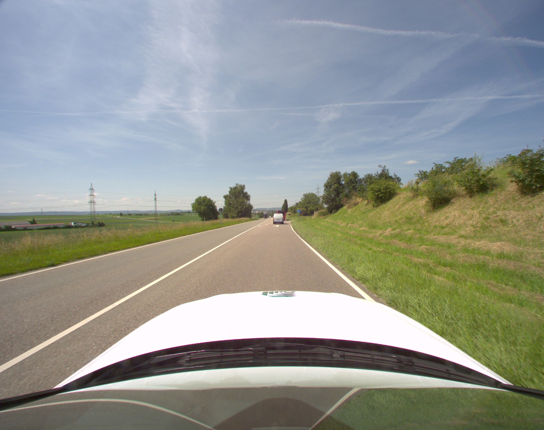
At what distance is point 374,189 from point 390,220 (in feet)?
20.3

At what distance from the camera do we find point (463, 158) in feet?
125

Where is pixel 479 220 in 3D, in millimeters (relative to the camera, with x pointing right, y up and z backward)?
(7517, -244, -7510)

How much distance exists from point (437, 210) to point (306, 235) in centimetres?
735

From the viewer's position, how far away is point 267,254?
808 centimetres

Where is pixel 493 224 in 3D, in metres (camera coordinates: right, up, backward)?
(7.40, -0.35, -6.93)

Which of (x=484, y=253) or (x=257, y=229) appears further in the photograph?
(x=257, y=229)

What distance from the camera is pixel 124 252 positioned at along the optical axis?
337 inches

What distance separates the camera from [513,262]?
5126 mm

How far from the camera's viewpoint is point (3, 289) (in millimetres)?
4327

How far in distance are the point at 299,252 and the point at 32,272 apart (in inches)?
319

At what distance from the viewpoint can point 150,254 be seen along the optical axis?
8197mm

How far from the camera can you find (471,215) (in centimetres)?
805

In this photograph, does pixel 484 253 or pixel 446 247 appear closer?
pixel 484 253

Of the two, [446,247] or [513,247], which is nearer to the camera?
[513,247]

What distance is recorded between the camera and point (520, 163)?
24.0 ft

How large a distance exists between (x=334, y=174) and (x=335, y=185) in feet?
12.5

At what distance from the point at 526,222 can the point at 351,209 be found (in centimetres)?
1816

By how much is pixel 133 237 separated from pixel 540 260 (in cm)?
1800

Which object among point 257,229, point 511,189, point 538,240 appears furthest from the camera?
point 257,229

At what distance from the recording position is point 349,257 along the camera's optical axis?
622 centimetres

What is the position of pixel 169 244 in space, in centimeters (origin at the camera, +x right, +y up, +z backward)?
(-584, -164, -1115)

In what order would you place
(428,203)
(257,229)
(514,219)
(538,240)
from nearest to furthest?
1. (538,240)
2. (514,219)
3. (428,203)
4. (257,229)
